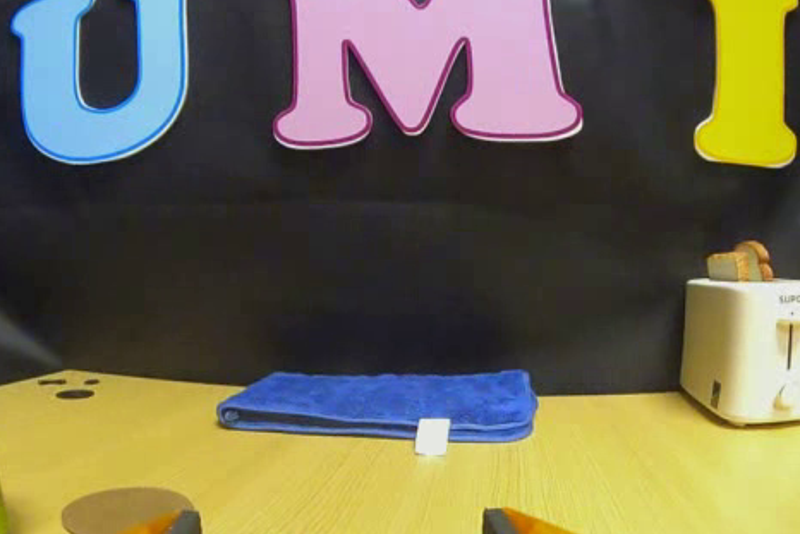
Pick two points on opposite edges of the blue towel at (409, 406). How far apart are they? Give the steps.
Actual size ≈ 36.9 cm
Endpoints: (218, 406), (536, 406)
Apparent size = 536 − 218 = 318 px
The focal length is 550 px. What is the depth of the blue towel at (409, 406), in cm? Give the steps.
Distance from the camera = focal length × actual size ÷ apparent size = 550 × 36.9 ÷ 318 = 63.8 cm
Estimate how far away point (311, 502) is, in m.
0.398
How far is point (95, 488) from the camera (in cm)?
40.6
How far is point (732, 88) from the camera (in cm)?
51.3
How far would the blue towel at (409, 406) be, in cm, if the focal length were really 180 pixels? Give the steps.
Distance from the camera = focal length × actual size ÷ apparent size = 180 × 36.9 ÷ 318 = 20.9 cm
